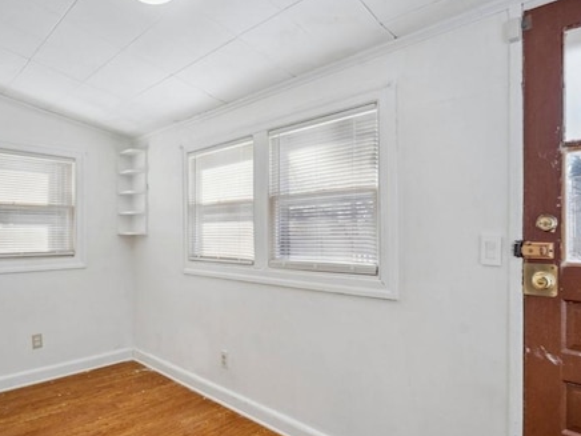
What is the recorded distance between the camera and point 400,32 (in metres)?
1.92

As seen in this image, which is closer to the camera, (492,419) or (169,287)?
(492,419)

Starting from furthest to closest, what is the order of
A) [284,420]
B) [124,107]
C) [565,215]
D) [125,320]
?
[125,320] → [124,107] → [284,420] → [565,215]

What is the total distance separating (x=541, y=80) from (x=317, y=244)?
134cm

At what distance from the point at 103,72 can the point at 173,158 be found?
3.09 feet

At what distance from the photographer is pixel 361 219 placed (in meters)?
2.12

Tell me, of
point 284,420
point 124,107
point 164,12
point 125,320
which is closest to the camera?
point 164,12

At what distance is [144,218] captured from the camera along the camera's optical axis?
3756mm

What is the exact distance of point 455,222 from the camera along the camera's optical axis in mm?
1743

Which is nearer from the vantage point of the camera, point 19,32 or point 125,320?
point 19,32

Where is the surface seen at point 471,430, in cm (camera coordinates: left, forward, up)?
(-82, 164, -96)

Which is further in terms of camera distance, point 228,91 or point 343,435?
point 228,91

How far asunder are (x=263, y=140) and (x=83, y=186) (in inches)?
82.7

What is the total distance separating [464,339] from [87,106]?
132 inches

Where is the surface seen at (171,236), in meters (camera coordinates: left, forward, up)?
(1.13, 3.44, -0.18)

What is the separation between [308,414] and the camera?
2.26 m

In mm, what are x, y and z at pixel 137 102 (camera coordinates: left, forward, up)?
(1247, 3049, 932)

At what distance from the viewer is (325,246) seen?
228 centimetres

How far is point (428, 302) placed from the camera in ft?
5.91

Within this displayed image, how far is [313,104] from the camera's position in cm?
234

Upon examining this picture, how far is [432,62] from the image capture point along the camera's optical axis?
186cm

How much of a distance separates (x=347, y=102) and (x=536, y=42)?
2.92 ft

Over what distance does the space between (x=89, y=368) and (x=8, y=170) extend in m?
1.99
